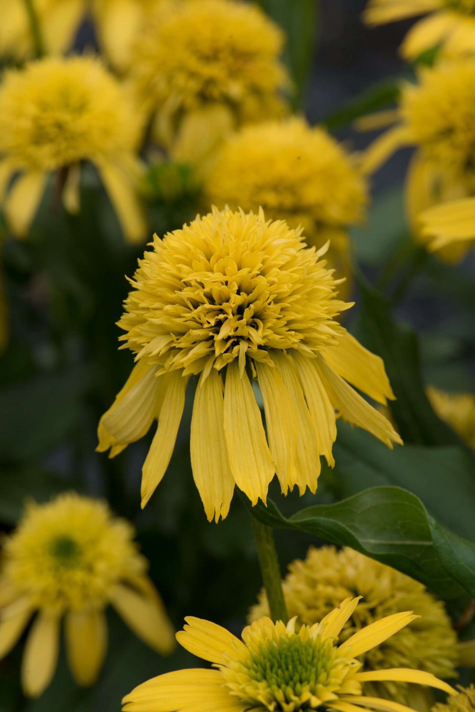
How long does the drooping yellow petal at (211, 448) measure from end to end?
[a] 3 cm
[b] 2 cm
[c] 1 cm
a

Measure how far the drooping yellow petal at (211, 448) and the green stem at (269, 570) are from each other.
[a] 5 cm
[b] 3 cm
b

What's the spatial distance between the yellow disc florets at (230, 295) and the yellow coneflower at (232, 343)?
1 cm.

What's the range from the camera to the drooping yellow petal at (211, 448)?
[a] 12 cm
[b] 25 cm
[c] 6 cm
b

